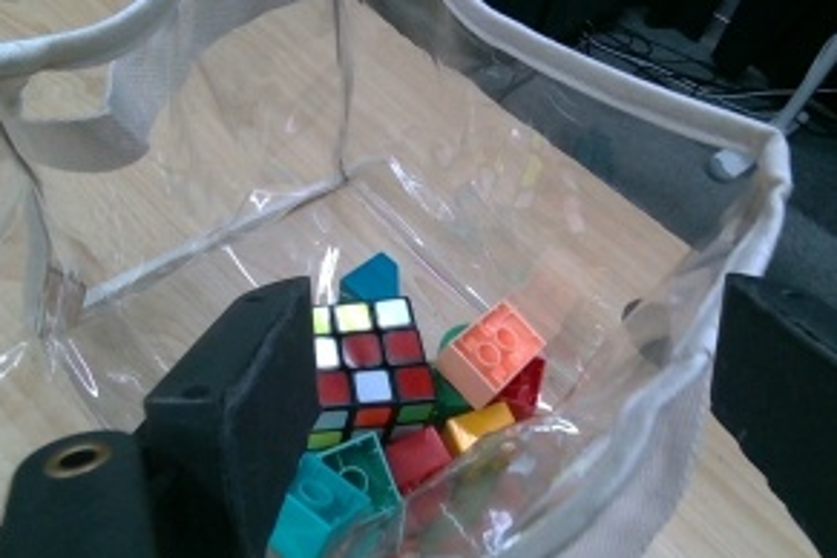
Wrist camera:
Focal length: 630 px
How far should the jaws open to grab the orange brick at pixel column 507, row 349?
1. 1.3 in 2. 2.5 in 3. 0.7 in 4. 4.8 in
1.
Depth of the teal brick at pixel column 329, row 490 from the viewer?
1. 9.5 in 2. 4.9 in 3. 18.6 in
1.
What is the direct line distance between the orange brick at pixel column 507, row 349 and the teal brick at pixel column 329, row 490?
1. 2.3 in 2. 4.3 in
2.
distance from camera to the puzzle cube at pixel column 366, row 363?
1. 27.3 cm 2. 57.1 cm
1.
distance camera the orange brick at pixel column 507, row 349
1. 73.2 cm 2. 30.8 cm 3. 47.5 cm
2.
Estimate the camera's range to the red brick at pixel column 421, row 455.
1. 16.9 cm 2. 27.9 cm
2.
